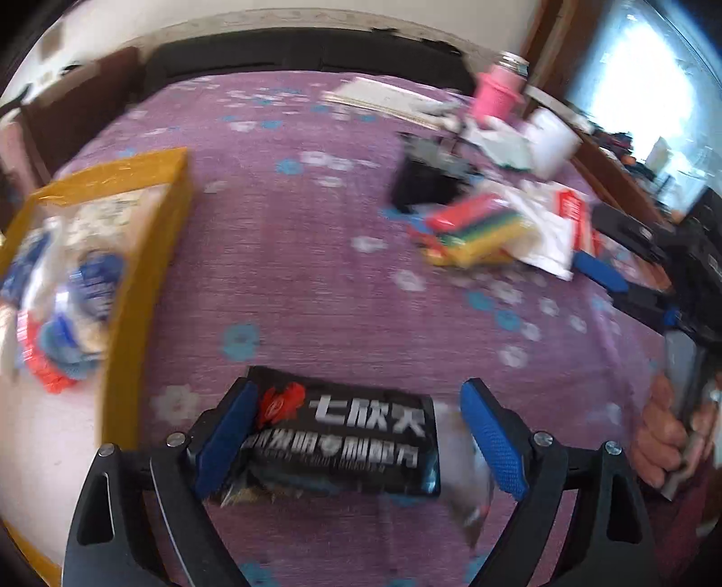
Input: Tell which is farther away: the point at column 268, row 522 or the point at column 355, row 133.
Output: the point at column 355, row 133
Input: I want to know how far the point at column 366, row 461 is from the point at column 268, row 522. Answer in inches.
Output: approximately 2.5 inches
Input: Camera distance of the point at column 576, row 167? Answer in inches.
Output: approximately 29.5 inches
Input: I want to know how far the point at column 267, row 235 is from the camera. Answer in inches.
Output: approximately 7.3 inches
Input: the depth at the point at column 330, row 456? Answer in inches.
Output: approximately 3.7 inches
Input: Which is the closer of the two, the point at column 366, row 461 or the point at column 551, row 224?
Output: the point at column 366, row 461
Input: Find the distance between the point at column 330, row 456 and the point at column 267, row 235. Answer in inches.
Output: approximately 5.9 inches
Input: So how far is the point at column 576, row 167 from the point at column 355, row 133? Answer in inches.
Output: approximately 40.8 inches
